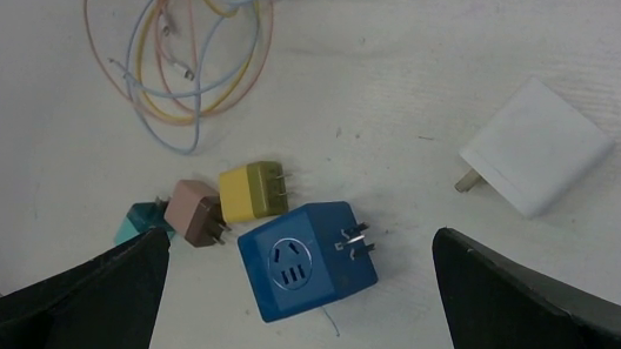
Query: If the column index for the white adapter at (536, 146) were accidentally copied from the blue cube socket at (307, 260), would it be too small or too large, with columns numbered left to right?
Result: Too small
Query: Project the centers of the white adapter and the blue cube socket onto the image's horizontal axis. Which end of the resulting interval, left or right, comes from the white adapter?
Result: Right
